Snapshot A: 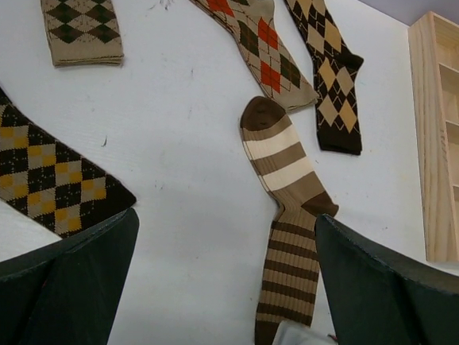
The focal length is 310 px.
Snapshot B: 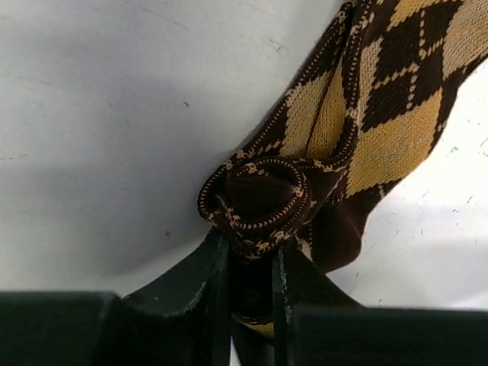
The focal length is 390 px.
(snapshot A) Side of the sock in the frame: left.
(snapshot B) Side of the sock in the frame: right.
